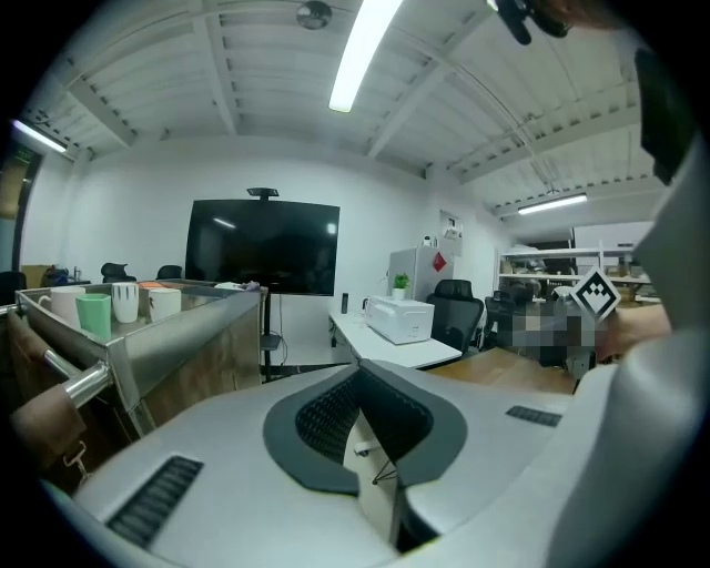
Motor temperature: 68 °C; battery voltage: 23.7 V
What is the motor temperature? The motor temperature is 68 °C.
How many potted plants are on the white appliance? Just one.
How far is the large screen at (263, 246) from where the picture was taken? 112cm.
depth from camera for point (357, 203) 186cm.
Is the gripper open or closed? The gripper looks open, with a gap between its jaws.
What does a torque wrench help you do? It helps you tighten a bolt to a set torque.
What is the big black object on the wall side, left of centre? A large flat screen.
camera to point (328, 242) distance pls 123cm.
